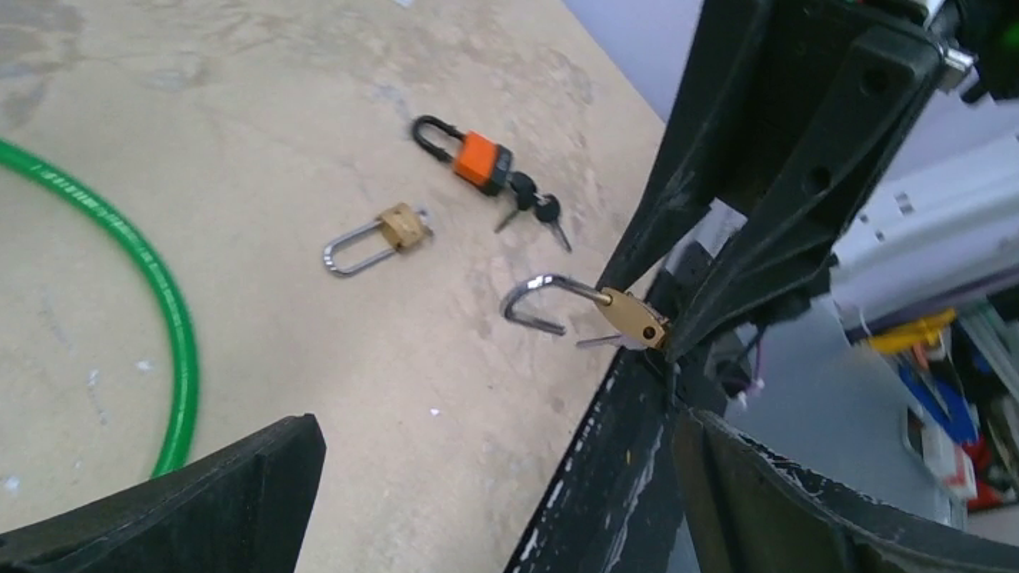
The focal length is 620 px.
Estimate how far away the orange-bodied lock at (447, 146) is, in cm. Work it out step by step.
True span: about 8.3 cm
Edge pixels: (411, 127), (506, 177)
Apparent span = sqrt((506 - 411)^2 + (177 - 127)^2) = 107 px
Distance from the camera = focal length * true span / apparent span = 620 * 8.3 / 107 = 48.1 cm
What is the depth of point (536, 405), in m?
0.46
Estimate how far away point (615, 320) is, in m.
0.23
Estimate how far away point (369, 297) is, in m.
0.40
